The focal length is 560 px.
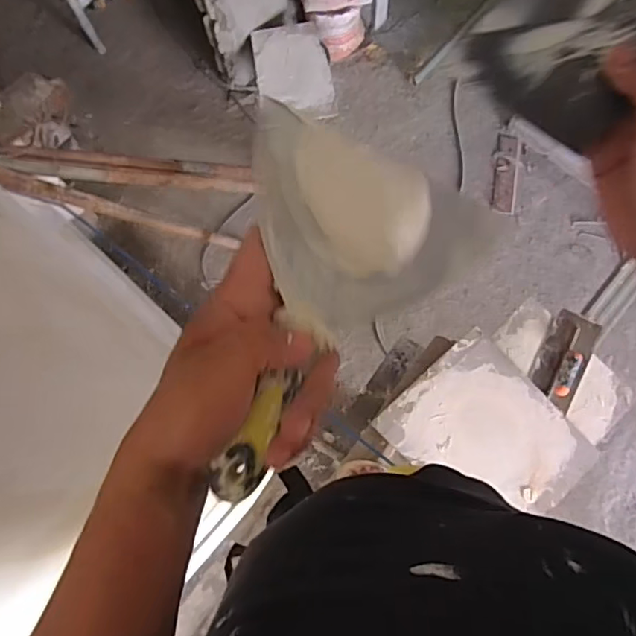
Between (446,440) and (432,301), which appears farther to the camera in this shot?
(432,301)

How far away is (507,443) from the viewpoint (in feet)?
4.704

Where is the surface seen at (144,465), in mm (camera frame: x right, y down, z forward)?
(-92, 79, 304)

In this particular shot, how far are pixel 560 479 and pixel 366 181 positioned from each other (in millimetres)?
1381

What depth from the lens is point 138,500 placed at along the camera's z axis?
1.016ft

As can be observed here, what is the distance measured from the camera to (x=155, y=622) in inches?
12.97

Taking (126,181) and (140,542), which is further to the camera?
(126,181)

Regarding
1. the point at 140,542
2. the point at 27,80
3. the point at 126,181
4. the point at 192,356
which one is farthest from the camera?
the point at 126,181

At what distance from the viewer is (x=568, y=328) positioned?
150.1 centimetres

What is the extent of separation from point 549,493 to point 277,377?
134.7 cm

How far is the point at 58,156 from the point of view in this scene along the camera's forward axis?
5.645 ft

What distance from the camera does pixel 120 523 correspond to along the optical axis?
0.314 metres

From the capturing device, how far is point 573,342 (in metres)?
1.483

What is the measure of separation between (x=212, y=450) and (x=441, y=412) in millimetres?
1230

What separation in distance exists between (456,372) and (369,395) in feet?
1.759

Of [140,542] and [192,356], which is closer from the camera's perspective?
[192,356]

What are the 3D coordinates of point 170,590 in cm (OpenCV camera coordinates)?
(-8.7, 16.2, 33.8)

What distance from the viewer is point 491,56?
331 millimetres

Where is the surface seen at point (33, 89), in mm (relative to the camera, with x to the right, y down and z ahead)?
(-314, -252, 629)

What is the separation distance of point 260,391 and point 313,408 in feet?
0.096

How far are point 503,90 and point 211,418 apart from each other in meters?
0.253

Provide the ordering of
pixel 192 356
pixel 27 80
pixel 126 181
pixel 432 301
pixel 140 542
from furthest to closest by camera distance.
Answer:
pixel 432 301, pixel 126 181, pixel 27 80, pixel 140 542, pixel 192 356

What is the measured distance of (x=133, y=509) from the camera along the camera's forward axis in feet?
1.022
